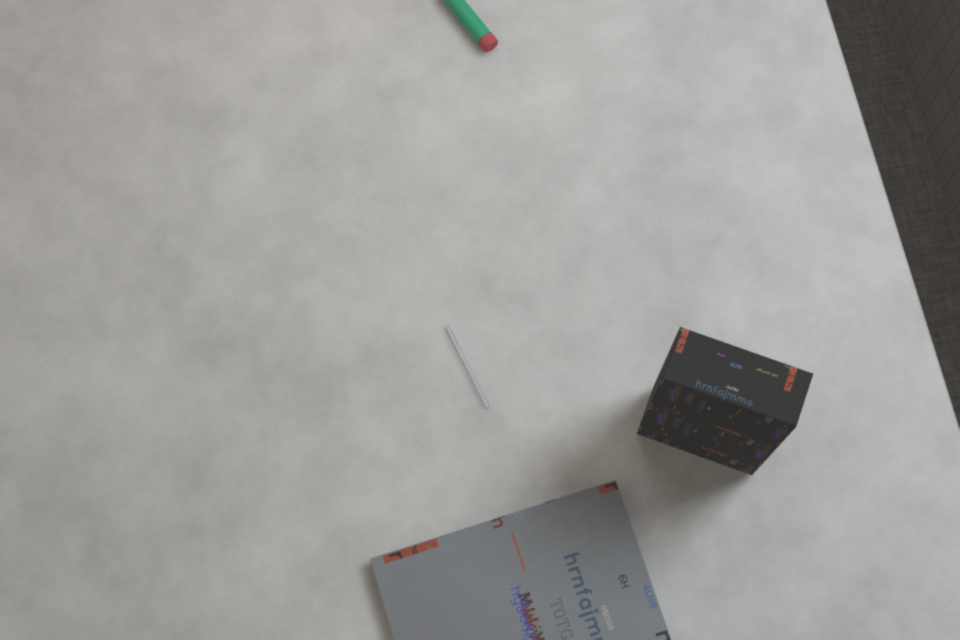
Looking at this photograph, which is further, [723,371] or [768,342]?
[768,342]

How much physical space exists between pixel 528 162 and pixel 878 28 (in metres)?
1.01

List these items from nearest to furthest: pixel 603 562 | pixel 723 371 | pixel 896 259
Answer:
pixel 723 371
pixel 603 562
pixel 896 259

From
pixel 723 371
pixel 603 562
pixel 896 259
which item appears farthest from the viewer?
pixel 896 259

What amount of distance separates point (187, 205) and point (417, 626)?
39.3 cm

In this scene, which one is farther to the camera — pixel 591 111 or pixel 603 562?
pixel 591 111

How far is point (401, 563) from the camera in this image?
122.5cm

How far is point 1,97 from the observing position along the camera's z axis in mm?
1343

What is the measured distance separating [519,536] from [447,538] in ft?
0.18

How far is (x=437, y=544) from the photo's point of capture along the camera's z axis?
1229 mm

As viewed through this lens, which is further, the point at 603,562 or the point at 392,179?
the point at 392,179

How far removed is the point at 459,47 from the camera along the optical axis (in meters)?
1.35

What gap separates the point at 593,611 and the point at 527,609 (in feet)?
0.16

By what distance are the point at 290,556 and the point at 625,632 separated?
0.863ft

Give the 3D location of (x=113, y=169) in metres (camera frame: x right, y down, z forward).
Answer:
(-0.303, -0.124, 1.326)

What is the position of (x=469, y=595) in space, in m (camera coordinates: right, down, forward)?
(-0.008, 0.209, 1.218)

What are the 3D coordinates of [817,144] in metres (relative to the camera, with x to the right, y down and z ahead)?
(0.280, -0.146, 1.331)

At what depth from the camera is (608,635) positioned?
121.0cm

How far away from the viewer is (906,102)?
2.13 m

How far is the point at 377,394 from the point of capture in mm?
1274

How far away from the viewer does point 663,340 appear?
128.6 cm

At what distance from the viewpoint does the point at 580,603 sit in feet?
3.99

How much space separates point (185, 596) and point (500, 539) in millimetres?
246
